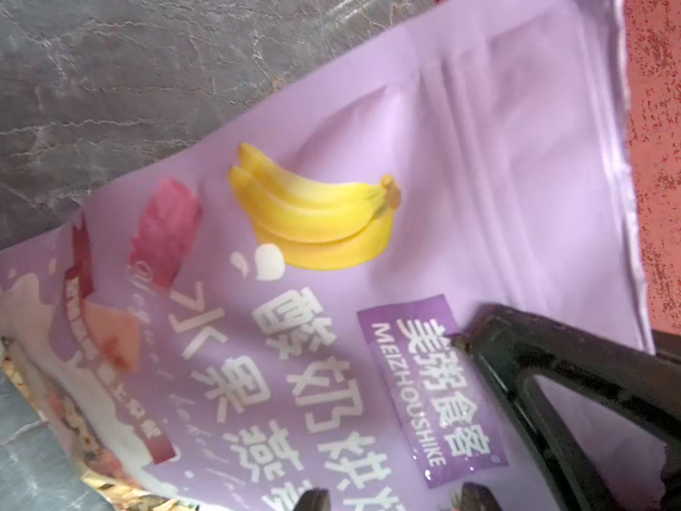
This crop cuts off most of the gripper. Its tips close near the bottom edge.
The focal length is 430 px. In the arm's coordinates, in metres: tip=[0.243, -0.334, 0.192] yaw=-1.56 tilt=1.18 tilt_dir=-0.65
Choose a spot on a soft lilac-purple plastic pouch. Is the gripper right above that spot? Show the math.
Soft lilac-purple plastic pouch: at (385, 281)
Where the gripper would land: (175, 483)
Offset right in the picture ≈ -0.005 m (measured in the arm's xy plane; from this camera angle, the point appears right of the landing spot)
Offset up in the picture ≈ 0.048 m
Picture right, in the arm's axes = (cos(yaw), sin(yaw)) = (cos(-1.56), sin(-1.56)) = (0.011, -1.000)
Picture up, in the arm's axes = (-sin(yaw), cos(yaw)) = (1.000, 0.011)
Move = offset right × picture right + offset up × picture up = -0.005 × (0.011, -1.000) + 0.048 × (1.000, 0.011) = (0.048, 0.006) m
Goal = tip + move = (0.243, -0.334) + (0.048, 0.006) = (0.291, -0.328) m
Length of the move = √(0.048² + 0.006²) = 0.048 m
Lined up (within 0.02 m)? 0.048 ≥ 0.02, so no
